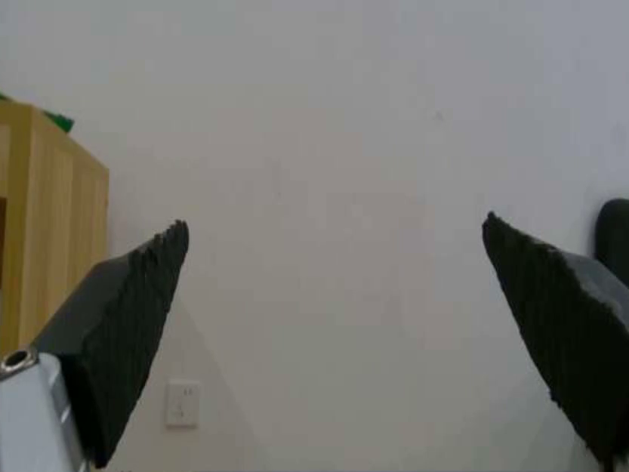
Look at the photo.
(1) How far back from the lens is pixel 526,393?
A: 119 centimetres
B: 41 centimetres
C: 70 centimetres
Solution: A
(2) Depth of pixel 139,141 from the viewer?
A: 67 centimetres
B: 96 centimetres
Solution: B
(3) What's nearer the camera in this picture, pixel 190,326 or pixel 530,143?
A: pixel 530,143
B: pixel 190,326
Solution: B
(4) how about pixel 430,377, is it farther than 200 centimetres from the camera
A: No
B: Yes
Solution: A
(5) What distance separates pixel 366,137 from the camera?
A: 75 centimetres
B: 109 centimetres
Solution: B
